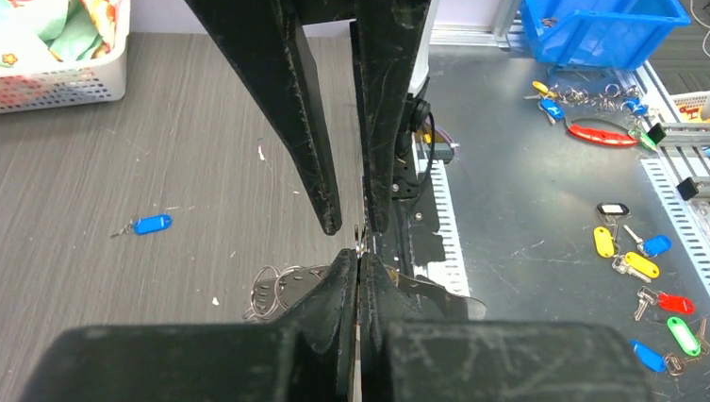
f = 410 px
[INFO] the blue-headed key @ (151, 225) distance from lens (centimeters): 54.8
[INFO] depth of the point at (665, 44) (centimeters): 227.4
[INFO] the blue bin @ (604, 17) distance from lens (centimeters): 68.0
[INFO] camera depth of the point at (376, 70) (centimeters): 10.4
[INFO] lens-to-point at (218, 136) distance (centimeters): 64.0
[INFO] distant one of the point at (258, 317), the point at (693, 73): point at (693, 73)
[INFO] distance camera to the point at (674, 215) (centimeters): 60.8
